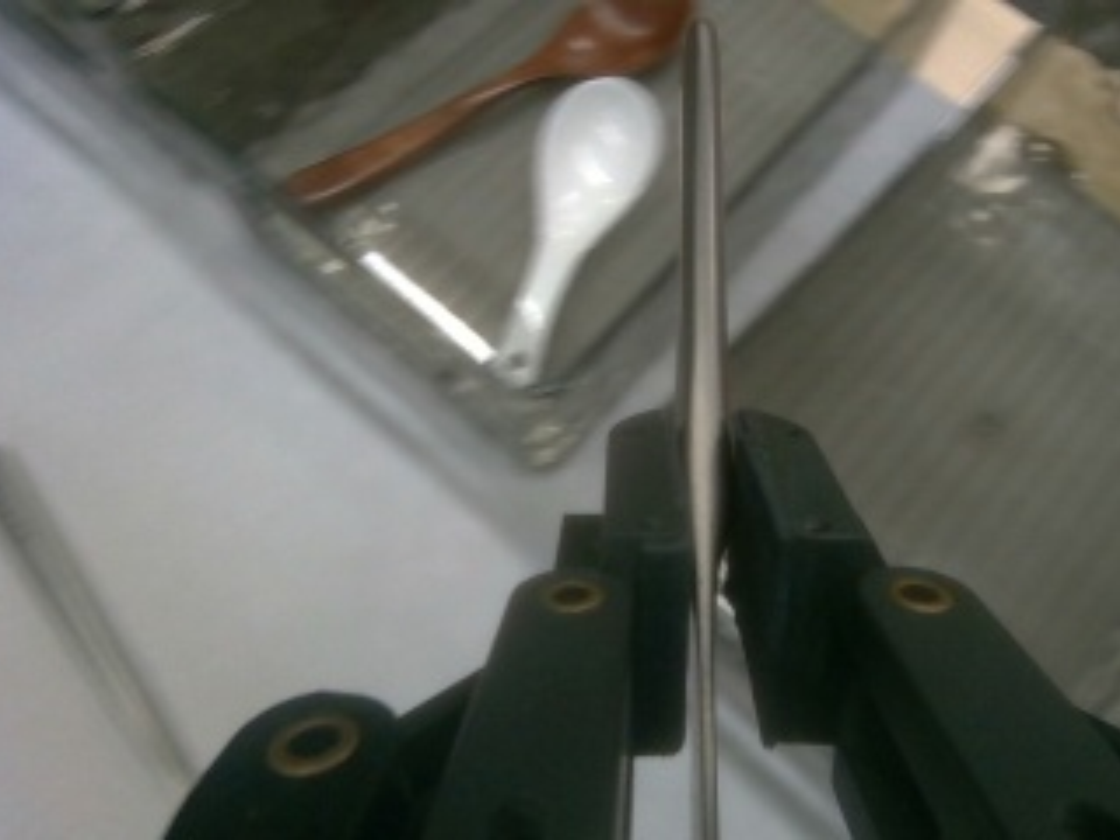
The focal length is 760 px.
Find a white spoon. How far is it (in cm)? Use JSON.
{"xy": [596, 152], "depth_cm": 28.1}
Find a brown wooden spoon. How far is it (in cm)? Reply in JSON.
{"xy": [617, 36], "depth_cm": 29.8}
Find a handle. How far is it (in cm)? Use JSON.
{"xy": [362, 166], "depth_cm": 28.2}
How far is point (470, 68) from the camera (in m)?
0.312
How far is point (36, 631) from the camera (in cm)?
22.8
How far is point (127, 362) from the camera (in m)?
0.259
